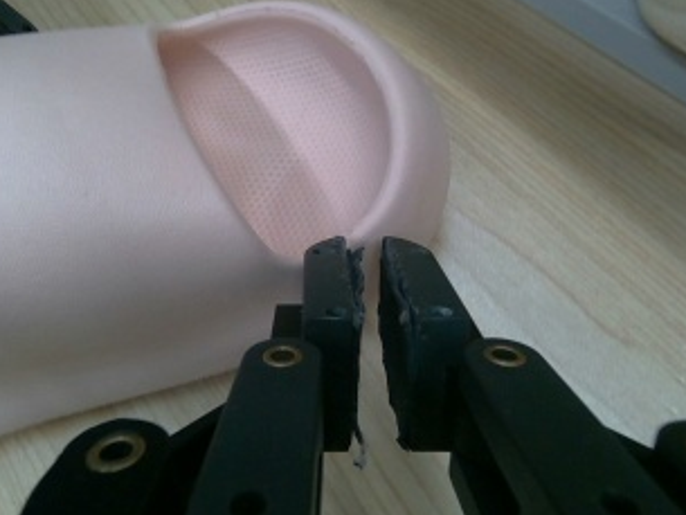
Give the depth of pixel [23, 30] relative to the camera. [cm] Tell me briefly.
Pixel [23, 30] lies at roughly 14.8 centimetres from the camera.
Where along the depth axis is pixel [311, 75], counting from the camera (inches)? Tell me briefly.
Pixel [311, 75] is at a depth of 4.8 inches.
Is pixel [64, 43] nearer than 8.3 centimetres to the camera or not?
no
